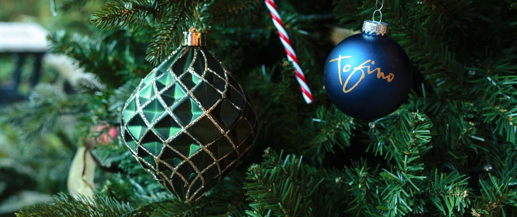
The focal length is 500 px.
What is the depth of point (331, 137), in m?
0.465
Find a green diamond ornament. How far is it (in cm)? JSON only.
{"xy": [189, 121], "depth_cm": 41.5}
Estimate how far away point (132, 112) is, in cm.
43.7
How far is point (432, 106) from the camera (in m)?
0.467
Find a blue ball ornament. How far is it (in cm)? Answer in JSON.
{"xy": [368, 73], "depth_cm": 38.9}
